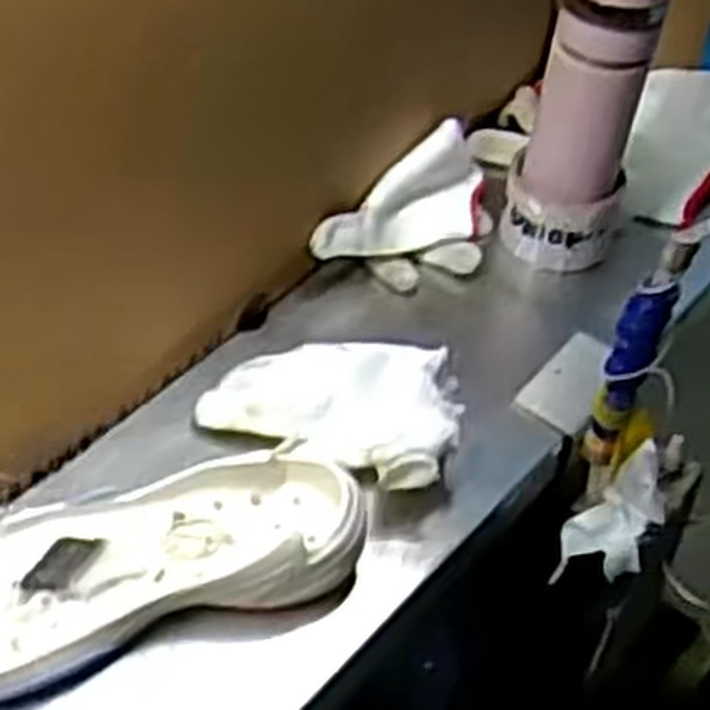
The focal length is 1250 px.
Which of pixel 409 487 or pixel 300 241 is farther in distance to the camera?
pixel 300 241

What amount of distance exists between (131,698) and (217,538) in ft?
0.338

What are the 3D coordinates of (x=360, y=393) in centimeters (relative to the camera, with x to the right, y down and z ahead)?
(0.3, 2.5, 78.9)

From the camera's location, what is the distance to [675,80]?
1075 millimetres

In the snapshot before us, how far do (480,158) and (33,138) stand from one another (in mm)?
429

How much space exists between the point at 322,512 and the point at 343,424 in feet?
0.253

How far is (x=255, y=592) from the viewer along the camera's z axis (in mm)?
686

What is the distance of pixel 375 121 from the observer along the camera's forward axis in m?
0.935

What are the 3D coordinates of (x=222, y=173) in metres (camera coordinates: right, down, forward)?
(-0.094, -0.129, 0.881)

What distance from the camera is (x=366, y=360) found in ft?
2.652

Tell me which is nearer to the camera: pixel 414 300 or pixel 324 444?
pixel 324 444

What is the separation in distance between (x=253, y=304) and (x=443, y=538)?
225mm

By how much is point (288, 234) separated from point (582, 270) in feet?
0.739

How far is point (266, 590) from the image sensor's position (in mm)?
686

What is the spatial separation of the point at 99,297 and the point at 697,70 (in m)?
0.566

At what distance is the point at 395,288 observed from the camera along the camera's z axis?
895mm

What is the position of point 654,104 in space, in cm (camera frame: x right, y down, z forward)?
(25.7, -21.5, 108.1)

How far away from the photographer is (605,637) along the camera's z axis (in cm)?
91.7

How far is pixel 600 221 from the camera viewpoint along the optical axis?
91.6 cm

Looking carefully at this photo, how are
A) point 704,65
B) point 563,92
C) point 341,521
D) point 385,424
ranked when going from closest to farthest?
1. point 341,521
2. point 385,424
3. point 563,92
4. point 704,65

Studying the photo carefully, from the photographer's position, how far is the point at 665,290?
692 millimetres

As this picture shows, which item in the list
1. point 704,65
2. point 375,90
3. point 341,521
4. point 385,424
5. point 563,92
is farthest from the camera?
point 704,65

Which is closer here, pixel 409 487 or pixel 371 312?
pixel 409 487
